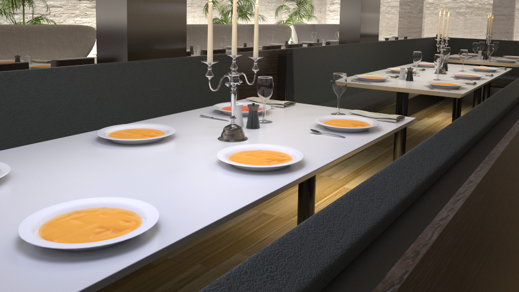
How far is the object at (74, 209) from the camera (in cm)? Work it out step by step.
Edge pixels: (17, 230), (158, 217)
True size ≈ 34.7 cm
Size in the image = √((158 − 17)² + (230 − 217)²) = 142 px
Focal length ≈ 530 px
Distance from the camera = focal length × true size ÷ size in the image = 530 × 34.7 ÷ 142 = 129.5 cm
